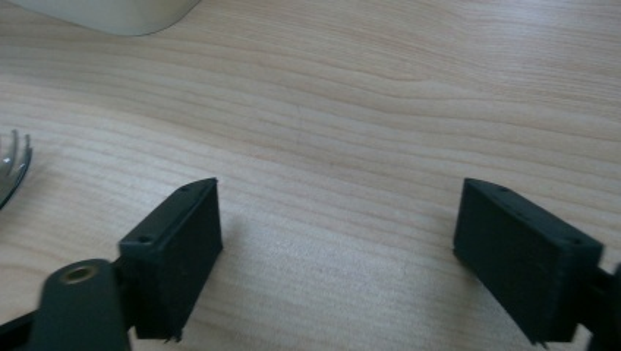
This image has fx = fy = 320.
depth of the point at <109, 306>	2 in
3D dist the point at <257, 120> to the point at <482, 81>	4 in
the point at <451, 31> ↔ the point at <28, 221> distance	8 in
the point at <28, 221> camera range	4 in
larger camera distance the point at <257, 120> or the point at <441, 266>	the point at <257, 120>
